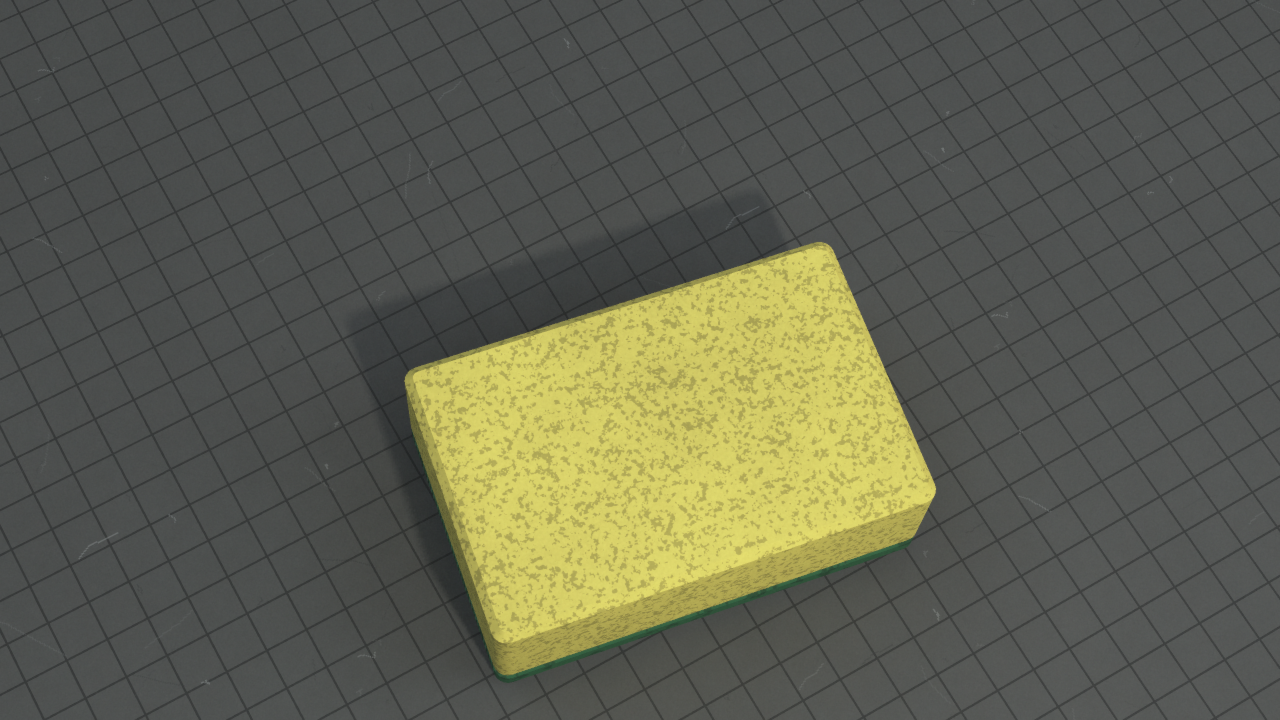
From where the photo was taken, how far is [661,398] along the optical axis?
514 mm

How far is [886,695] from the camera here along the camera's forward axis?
52.8 centimetres

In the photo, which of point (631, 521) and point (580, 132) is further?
point (580, 132)

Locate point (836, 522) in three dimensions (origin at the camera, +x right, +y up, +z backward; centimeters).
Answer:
(4.5, -3.7, -50.4)

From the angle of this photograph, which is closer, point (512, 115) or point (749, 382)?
point (749, 382)

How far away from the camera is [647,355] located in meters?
0.518

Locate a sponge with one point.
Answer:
(666, 459)

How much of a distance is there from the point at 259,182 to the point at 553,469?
12.5 centimetres

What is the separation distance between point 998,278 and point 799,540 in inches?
4.24

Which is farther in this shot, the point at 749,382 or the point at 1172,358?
the point at 1172,358

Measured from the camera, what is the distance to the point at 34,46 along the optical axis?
1.921 ft

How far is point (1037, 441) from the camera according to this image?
0.554 m

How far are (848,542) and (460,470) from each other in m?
0.092

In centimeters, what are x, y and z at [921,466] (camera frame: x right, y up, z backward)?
(6.5, -2.4, -51.1)

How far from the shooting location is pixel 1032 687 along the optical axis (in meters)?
0.530

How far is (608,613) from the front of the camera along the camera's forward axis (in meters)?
0.499

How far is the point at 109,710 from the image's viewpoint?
0.518 metres

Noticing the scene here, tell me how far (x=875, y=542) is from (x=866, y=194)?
0.102 metres
